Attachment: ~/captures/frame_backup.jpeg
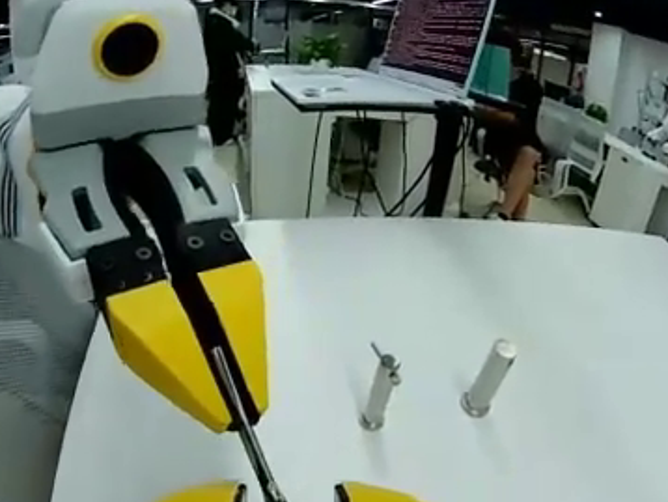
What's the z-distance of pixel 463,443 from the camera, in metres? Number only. 0.258
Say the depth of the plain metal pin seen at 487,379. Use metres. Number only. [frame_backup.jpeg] 0.266
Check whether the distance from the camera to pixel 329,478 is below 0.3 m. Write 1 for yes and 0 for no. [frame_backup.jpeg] 1
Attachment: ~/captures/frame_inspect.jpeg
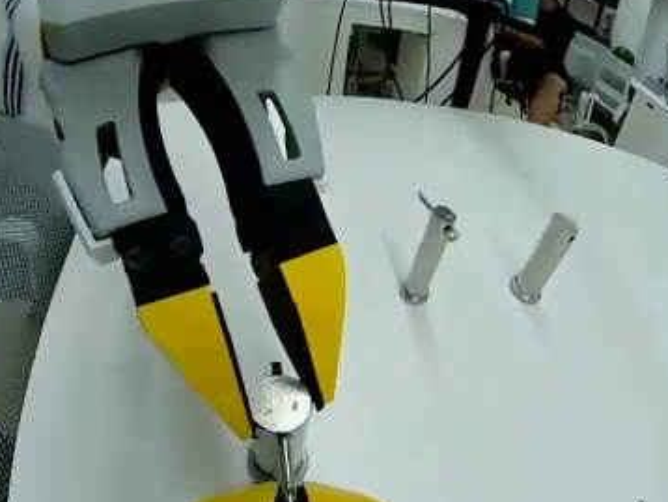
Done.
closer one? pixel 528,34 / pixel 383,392 pixel 383,392
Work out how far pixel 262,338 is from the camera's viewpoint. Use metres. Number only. 0.205
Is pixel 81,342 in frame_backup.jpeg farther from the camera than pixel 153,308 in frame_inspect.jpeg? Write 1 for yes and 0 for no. 1
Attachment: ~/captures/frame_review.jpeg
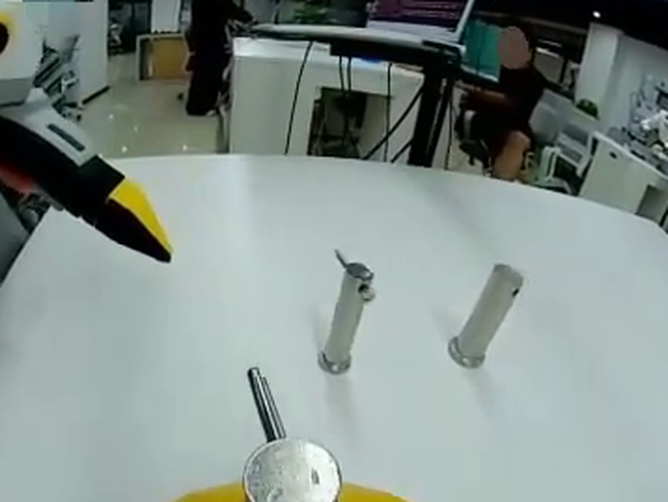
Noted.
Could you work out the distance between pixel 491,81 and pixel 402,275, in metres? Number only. 1.587
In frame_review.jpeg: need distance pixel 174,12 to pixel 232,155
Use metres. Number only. 5.545
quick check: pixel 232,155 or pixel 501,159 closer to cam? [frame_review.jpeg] pixel 232,155
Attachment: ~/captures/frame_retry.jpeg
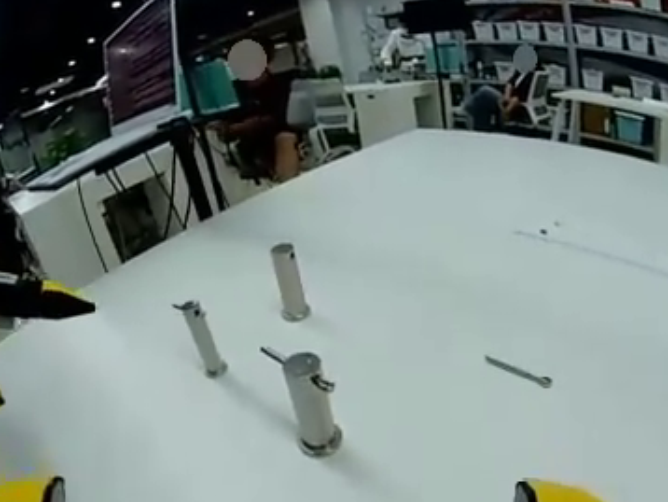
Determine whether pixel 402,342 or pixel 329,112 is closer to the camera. pixel 402,342
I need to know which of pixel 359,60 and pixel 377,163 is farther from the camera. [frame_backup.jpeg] pixel 359,60
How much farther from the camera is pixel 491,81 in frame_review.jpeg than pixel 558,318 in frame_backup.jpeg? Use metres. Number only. 1.116
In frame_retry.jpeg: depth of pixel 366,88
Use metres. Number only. 3.378
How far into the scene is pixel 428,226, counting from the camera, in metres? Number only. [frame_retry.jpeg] 0.481
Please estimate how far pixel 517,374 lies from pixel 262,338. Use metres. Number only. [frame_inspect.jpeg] 0.152
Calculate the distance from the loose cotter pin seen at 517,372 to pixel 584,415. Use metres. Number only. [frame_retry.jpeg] 0.059
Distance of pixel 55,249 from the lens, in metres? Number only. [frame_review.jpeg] 0.258
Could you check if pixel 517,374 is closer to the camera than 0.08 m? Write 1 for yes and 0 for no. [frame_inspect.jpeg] 0
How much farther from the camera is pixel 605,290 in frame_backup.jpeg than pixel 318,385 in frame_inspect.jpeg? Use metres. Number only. 0.375
